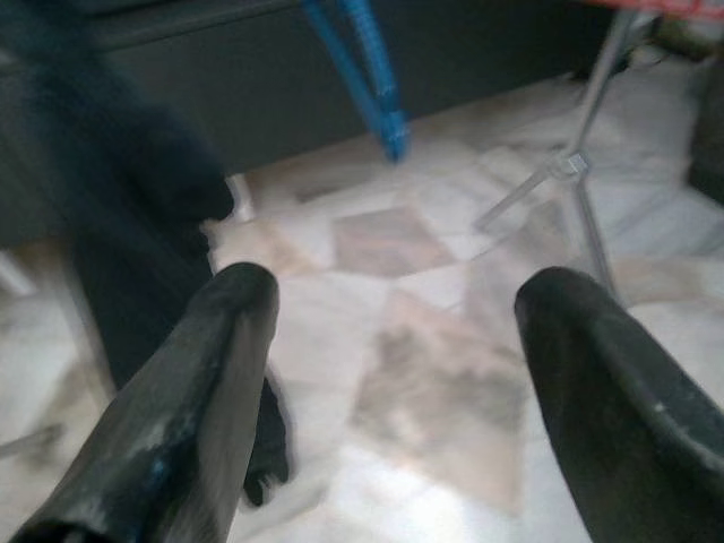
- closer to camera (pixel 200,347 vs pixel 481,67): pixel 200,347
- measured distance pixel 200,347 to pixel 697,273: 39.8 in
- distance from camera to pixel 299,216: 39.9 in
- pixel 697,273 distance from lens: 33.3 in
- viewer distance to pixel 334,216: 39.5 in
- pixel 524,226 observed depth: 37.0 in
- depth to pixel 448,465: 25.0 in
